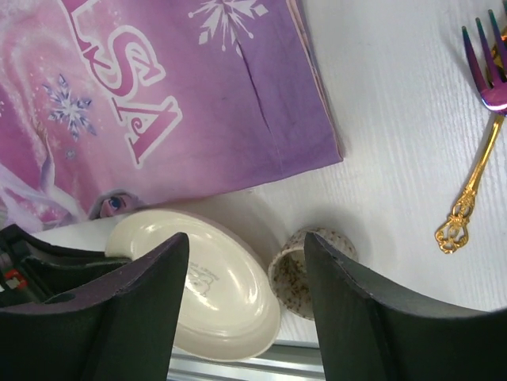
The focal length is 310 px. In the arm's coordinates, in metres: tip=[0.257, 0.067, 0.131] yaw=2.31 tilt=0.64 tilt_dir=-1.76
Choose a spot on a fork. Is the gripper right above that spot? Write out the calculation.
Fork: pixel (496, 97)
Spot straight below the gripper: (304, 172)
Offset right in the image ≈ 0.110 m
Offset up in the image ≈ 0.062 m
Image right, in the arm's axes = (cos(yaw), sin(yaw)) = (cos(2.31), sin(2.31)) = (-0.674, 0.739)
Image up, in the arm's axes = (-sin(yaw), cos(yaw)) = (-0.739, -0.674)
Move = offset right × image right + offset up × image up = 0.110 × (-0.674, 0.739) + 0.062 × (-0.739, -0.674) = (-0.120, 0.040) m
New position = tip + move = (0.257, 0.067) + (-0.120, 0.040) = (0.137, 0.107) m
Distance to move = √((-0.120)² + 0.040²) = 0.126 m
Lined up (within 0.02 m)? 0.126 ≥ 0.02, so no
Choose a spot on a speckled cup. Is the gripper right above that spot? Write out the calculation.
Speckled cup: pixel (296, 273)
Spot straight below the gripper: (304, 172)
Offset right in the image ≈ -0.001 m
Offset up in the image ≈ -0.098 m
Image right, in the arm's axes = (cos(yaw), sin(yaw)) = (cos(2.31), sin(2.31)) = (-0.674, 0.739)
Image up, in the arm's axes = (-sin(yaw), cos(yaw)) = (-0.739, -0.674)
Move = offset right × image right + offset up × image up = -0.001 × (-0.674, 0.739) + (-0.098) × (-0.739, -0.674) = (0.073, 0.065) m
New position = tip + move = (0.257, 0.067) + (0.073, 0.065) = (0.330, 0.132) m
Distance to move = √(0.073² + 0.065²) = 0.098 m
Lined up (within 0.02 m)? 0.098 ≥ 0.02, so no
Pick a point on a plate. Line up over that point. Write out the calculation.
Plate: pixel (222, 302)
Spot straight below the gripper: (304, 172)
Offset right in the image ≈ -0.086 m
Offset up in the image ≈ -0.170 m
Image right, in the arm's axes = (cos(yaw), sin(yaw)) = (cos(2.31), sin(2.31)) = (-0.674, 0.739)
Image up, in the arm's axes = (-sin(yaw), cos(yaw)) = (-0.739, -0.674)
Move = offset right × image right + offset up × image up = -0.086 × (-0.674, 0.739) + (-0.170) × (-0.739, -0.674) = (0.184, 0.051) m
New position = tip + move = (0.257, 0.067) + (0.184, 0.051) = (0.441, 0.118) m
Distance to move = √(0.184² + 0.051²) = 0.191 m
Lined up already (within 0.02 m)? 0.191 ≥ 0.02, so no
